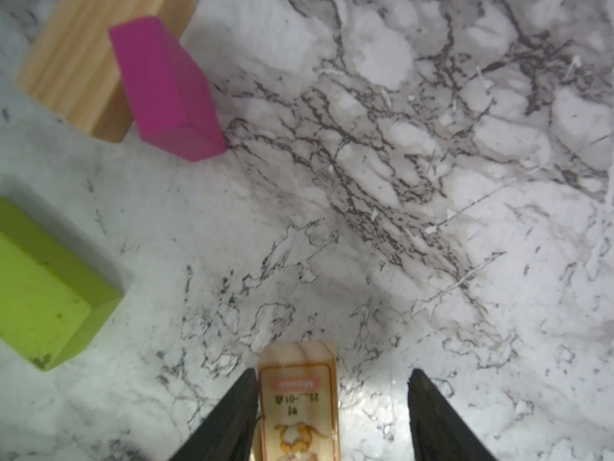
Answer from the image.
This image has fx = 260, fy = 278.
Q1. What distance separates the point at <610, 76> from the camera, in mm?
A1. Roughly 95 mm

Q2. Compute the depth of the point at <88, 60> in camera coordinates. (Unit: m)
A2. Roughly 0.097 m

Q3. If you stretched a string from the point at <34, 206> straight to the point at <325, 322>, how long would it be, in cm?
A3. Roughly 12.6 cm

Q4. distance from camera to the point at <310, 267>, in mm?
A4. Roughly 108 mm

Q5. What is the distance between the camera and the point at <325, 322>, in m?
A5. Roughly 0.108 m

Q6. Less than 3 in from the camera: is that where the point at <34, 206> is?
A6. No

